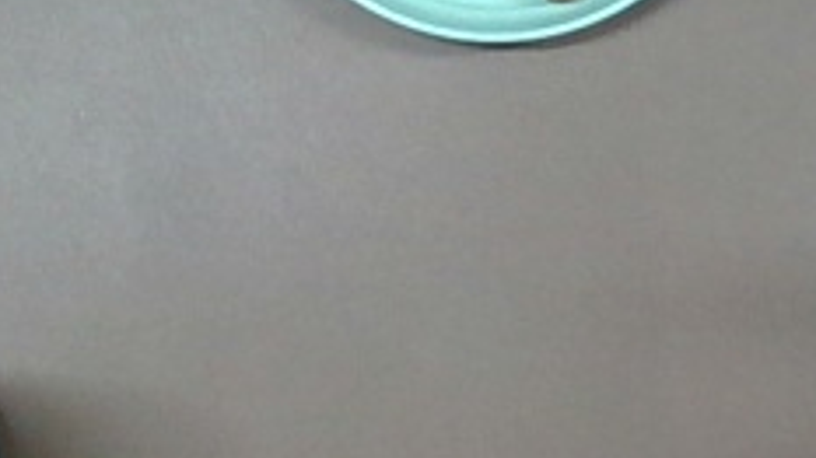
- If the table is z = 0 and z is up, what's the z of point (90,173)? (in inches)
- approx. 0.0 inches
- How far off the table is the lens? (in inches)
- approx. 21.7 inches
